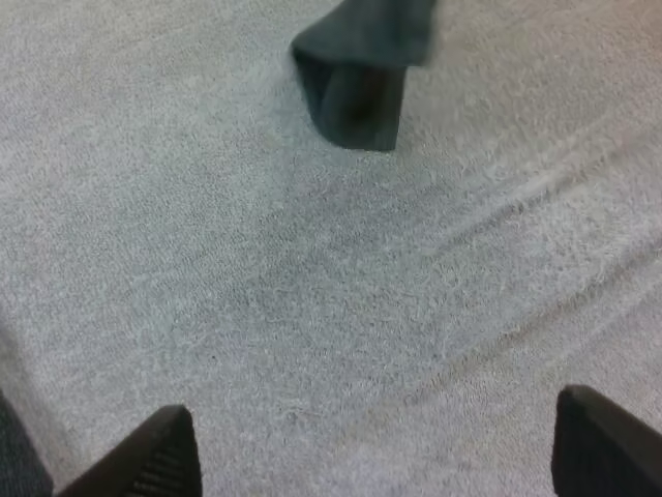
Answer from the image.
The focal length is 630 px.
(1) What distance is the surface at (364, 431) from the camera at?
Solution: 363 mm or so.
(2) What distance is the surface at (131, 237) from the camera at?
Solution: 383 mm or so.
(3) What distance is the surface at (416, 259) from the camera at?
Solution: 410 mm or so.
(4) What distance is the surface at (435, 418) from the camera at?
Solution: 373 mm or so.
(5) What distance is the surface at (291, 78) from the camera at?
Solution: 446 mm or so.
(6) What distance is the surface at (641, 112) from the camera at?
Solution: 489 mm or so.
